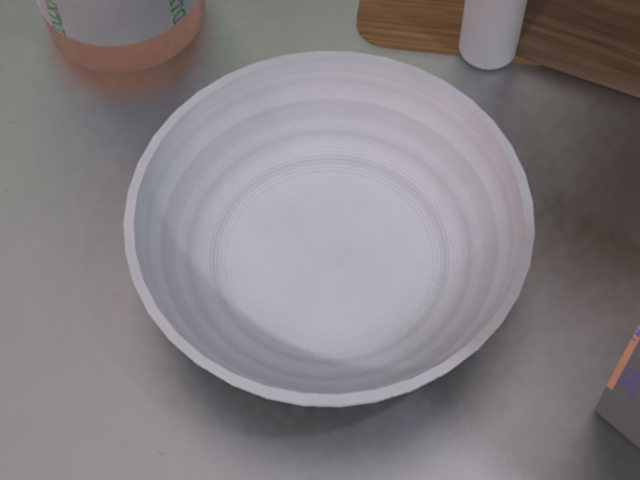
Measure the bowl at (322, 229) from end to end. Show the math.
Actual size ≈ 12.2 cm
Edge pixels: (124, 229), (533, 229)
Apparent size = 533 - 124 = 409 px
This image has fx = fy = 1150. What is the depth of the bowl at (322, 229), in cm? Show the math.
Depth = focal length * actual size / apparent size = 1150 * 12.2 / 409 = 34.3 cm
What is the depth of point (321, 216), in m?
0.380
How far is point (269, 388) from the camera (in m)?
0.319
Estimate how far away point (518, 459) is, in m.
0.342
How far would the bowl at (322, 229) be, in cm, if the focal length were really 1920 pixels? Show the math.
Depth = focal length * actual size / apparent size = 1920 * 12.2 / 409 = 57.3 cm
